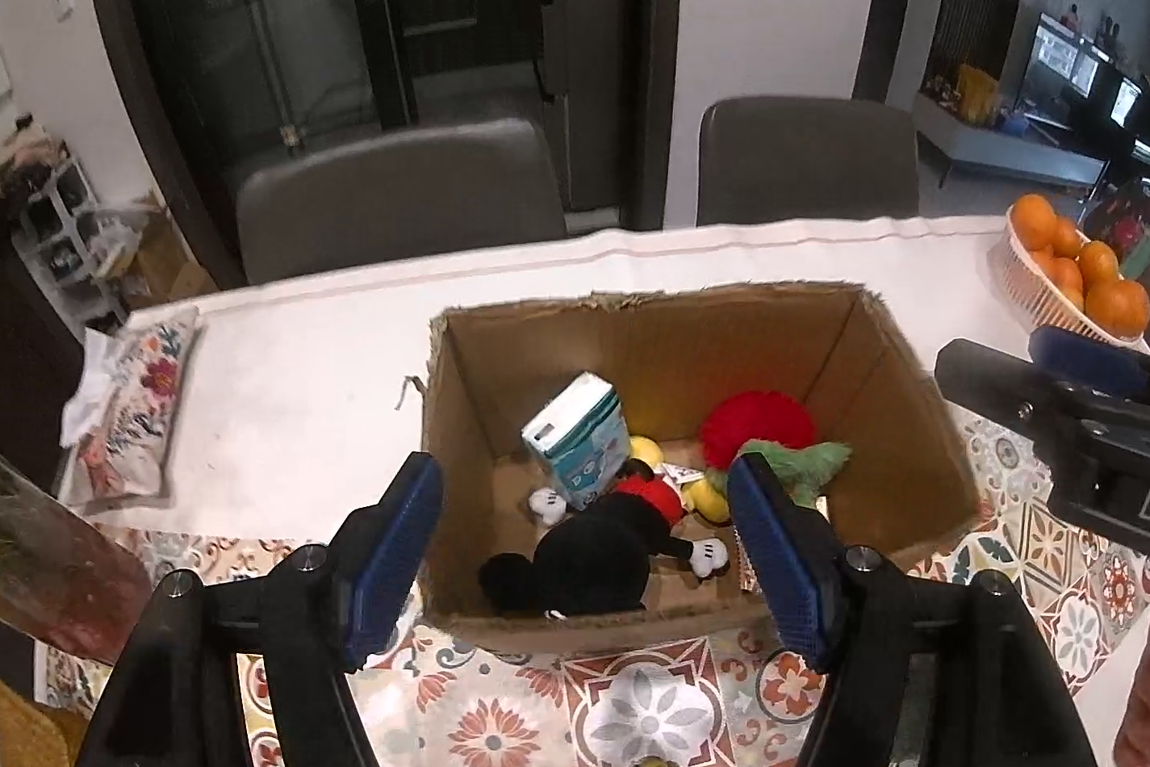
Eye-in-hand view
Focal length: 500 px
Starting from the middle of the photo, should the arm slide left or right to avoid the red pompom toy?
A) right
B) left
B
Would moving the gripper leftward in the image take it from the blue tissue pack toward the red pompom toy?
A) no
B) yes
A
